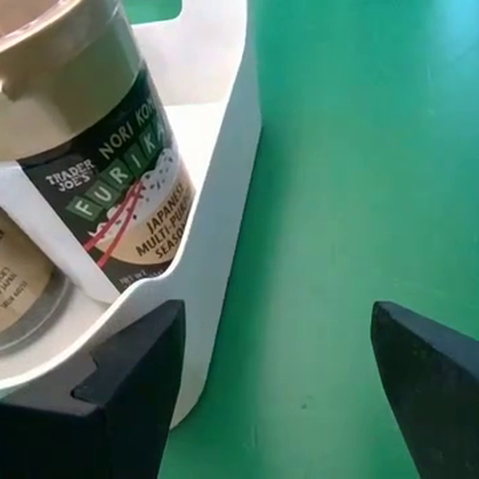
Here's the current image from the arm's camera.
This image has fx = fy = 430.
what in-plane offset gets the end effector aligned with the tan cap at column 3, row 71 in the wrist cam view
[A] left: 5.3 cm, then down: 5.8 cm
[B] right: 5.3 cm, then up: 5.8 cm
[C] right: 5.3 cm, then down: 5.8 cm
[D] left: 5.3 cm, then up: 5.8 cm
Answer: [D]
